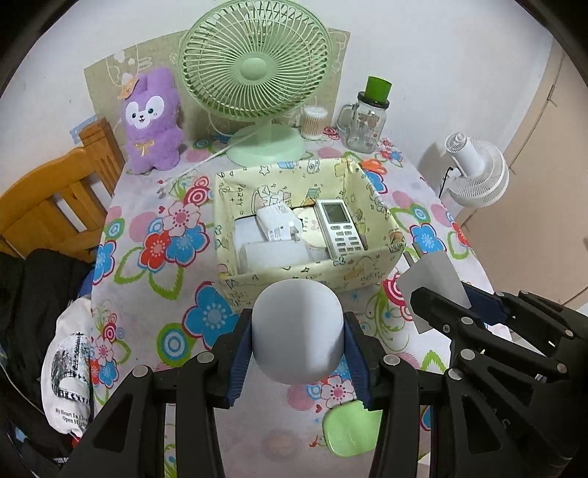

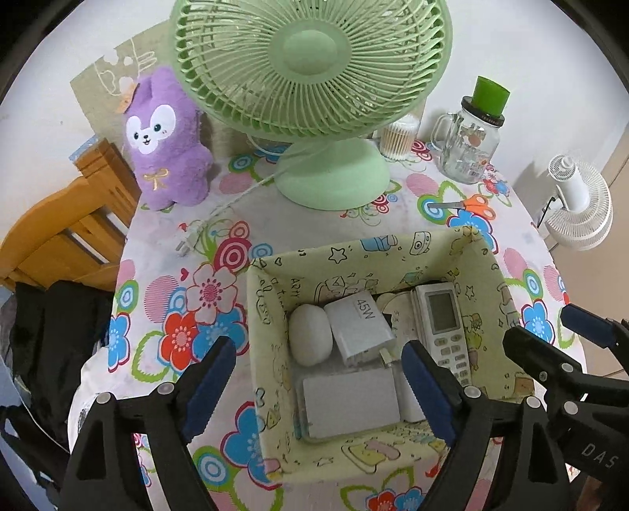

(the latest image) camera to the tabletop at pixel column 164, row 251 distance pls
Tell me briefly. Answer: Roughly 291 mm from the viewpoint.
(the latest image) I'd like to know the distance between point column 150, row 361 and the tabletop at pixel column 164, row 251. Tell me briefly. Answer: 153 mm or so.
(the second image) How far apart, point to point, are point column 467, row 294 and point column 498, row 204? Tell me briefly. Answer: Straight line: 254 mm.
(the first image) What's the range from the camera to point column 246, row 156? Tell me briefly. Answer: Close to 409 mm.
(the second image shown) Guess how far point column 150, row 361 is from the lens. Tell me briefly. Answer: Roughly 224 mm from the viewpoint.
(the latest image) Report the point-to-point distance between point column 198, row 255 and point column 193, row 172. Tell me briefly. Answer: roughly 120 mm
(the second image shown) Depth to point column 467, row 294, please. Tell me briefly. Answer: About 193 mm.
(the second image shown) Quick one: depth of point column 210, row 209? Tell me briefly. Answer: About 322 mm from the camera.
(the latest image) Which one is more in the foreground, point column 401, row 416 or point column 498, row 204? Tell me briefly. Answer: Point column 401, row 416 sits closer.
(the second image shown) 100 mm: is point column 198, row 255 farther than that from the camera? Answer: yes
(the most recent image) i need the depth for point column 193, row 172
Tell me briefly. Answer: That's 287 mm.
